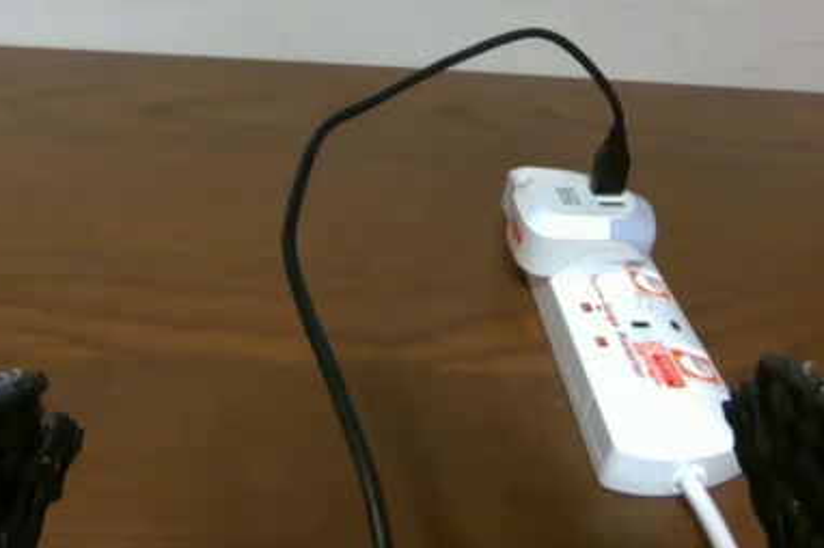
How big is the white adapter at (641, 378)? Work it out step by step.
Physical size ≈ 15.6 cm
Edges: (562, 172), (684, 490)
Size in pixels = sqrt((684 - 562)^2 + (490 - 172)^2) = 341 px
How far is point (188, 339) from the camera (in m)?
0.33
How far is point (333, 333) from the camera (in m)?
0.34
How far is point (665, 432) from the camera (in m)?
0.27
